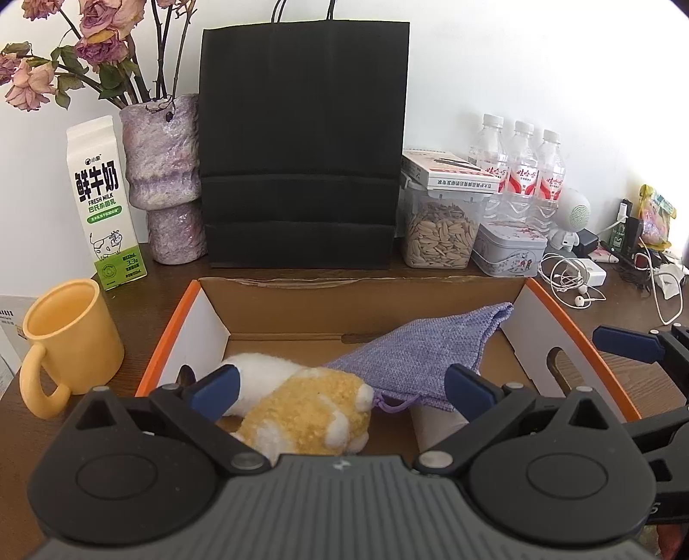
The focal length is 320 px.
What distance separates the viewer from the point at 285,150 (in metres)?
0.36

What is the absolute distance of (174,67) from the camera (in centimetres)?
35.1

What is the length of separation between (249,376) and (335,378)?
5.6 cm

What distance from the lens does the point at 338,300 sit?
0.29 m

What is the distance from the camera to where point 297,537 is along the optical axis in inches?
1.54

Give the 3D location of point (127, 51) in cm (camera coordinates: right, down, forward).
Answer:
(-23.8, -26.2, 22.1)

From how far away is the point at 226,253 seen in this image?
16.42 inches

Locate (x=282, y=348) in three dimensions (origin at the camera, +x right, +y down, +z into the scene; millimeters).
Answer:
(-57, 57, 297)

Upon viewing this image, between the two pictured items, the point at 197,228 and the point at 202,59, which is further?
the point at 197,228

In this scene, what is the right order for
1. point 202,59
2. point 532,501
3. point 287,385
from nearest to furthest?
point 532,501
point 287,385
point 202,59

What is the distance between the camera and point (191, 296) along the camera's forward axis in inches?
9.70

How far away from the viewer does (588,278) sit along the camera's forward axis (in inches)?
15.97

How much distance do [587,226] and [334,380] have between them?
65.6 centimetres

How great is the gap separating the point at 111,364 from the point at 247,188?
26.0cm

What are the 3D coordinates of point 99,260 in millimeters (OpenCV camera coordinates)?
(-327, -37, 341)

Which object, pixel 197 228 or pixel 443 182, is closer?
pixel 443 182

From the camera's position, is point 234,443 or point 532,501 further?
point 234,443

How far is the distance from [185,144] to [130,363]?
0.886 ft

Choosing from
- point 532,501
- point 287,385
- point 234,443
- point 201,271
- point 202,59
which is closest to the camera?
point 532,501

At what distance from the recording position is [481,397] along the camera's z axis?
0.10 m

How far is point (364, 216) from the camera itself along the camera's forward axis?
1.315 feet

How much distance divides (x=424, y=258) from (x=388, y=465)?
1.300 feet

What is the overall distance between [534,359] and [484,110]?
1.280 ft
